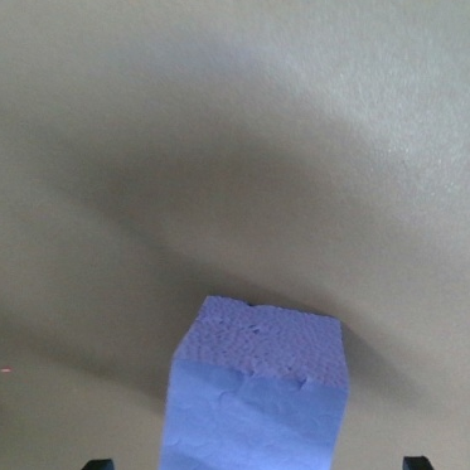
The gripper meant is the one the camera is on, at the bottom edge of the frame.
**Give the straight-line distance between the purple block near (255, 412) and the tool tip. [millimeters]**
21 millimetres

